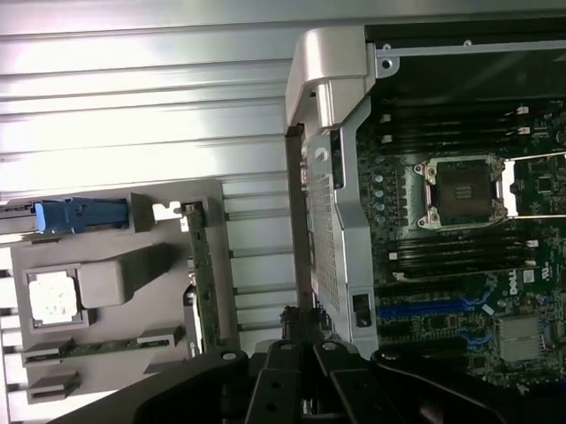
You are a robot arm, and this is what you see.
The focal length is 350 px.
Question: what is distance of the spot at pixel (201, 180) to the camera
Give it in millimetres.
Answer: 361 millimetres

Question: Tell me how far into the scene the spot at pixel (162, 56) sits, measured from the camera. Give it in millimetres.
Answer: 359 millimetres

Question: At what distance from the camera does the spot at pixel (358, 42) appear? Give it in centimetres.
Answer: 20.2 centimetres

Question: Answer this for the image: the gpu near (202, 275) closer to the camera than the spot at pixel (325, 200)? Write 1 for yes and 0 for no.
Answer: 0

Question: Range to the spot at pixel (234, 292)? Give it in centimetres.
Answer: 37.1 centimetres

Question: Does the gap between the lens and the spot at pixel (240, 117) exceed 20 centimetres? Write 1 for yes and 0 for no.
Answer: 1

